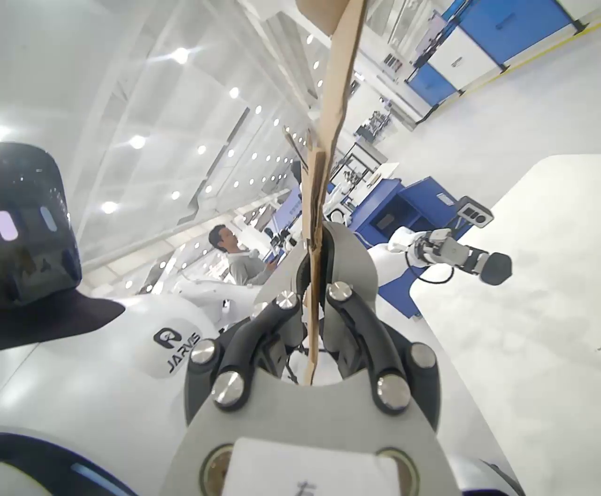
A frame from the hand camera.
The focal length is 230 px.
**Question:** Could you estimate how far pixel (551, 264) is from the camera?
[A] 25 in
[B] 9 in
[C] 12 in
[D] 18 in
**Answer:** [D]

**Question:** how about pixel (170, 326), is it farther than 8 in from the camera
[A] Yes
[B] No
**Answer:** [A]

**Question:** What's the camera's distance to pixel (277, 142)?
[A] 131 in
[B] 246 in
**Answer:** [B]

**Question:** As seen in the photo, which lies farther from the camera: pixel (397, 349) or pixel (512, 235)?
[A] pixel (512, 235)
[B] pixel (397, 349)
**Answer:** [A]

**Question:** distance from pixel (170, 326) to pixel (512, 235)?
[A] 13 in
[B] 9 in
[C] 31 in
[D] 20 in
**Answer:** [C]

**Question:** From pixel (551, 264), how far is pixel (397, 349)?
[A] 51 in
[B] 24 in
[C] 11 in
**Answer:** [B]

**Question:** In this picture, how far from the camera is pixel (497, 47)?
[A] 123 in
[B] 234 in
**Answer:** [A]

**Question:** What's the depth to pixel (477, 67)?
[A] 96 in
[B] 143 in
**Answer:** [B]

